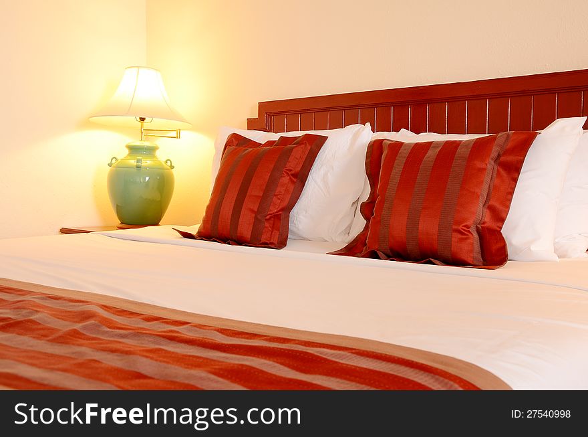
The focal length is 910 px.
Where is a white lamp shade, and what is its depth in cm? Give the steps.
Pixel: (140, 102)
Endpoints: (111, 99), (190, 124)
Size in pixels = √((190 − 111)² + (124 − 99)²) = 83 px
Actual size ≈ 32.9 cm
Distance from the camera = focal length × actual size / size in pixels = 910 × 32.9 / 83 = 360.7 cm
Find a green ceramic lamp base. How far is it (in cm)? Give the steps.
Pixel: (140, 185)
Endpoints: (138, 225), (142, 141)
Size in pixels = √((142 − 138)² + (225 − 141)²) = 84 px
Actual size ≈ 33.1 cm
Distance from the camera = focal length × actual size / size in pixels = 910 × 33.1 / 84 = 358.6 cm
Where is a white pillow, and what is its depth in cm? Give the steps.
Pixel: (528, 189)
Endpoints: (376, 133), (556, 205)
Size in pixels = √((556 − 376)² + (205 − 133)²) = 194 px
Actual size ≈ 54.7 cm
Distance from the camera = focal length × actual size / size in pixels = 910 × 54.7 / 194 = 256.6 cm
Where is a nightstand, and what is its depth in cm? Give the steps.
Pixel: (86, 229)
Endpoints: (59, 231), (115, 228)
Size in pixels = √((115 − 59)² + (231 − 228)²) = 56 px
Actual size ≈ 21.8 cm
Distance from the camera = focal length × actual size / size in pixels = 910 × 21.8 / 56 = 354.2 cm
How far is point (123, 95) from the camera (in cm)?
360.5
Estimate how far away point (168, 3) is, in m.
3.881
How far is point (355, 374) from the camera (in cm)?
180.5
